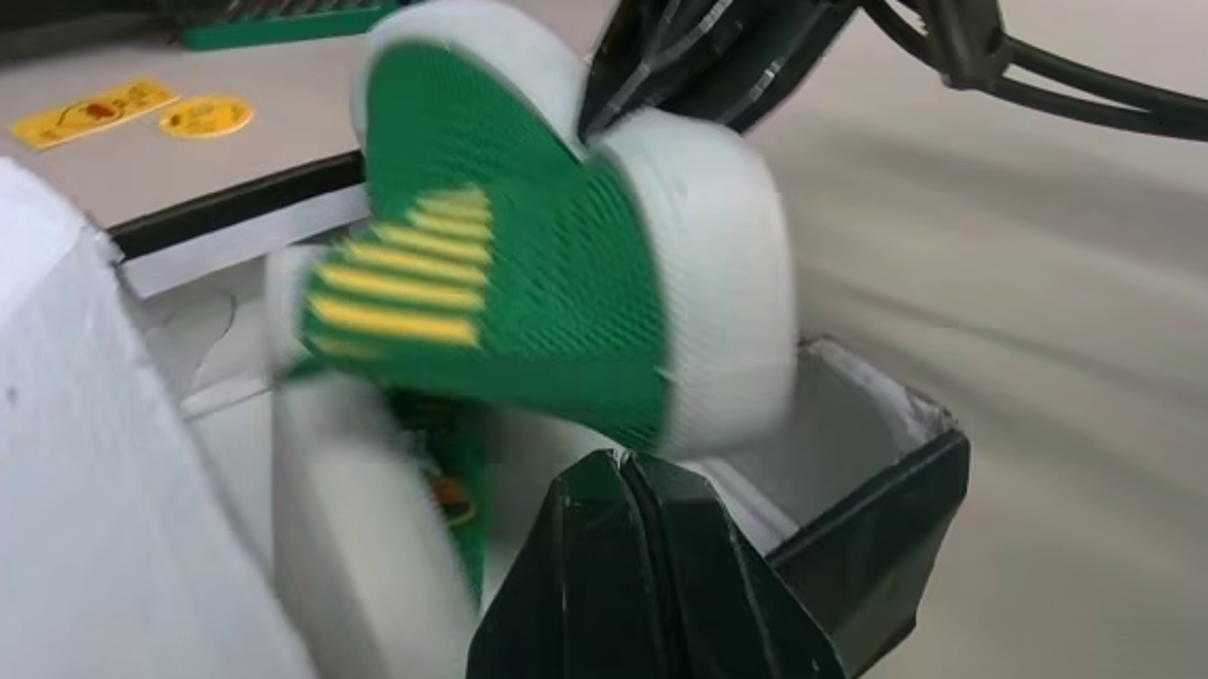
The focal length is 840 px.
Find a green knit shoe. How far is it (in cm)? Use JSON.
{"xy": [610, 292], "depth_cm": 11.0}
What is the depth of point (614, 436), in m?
0.113
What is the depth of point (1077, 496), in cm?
24.0
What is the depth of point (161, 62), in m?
0.442
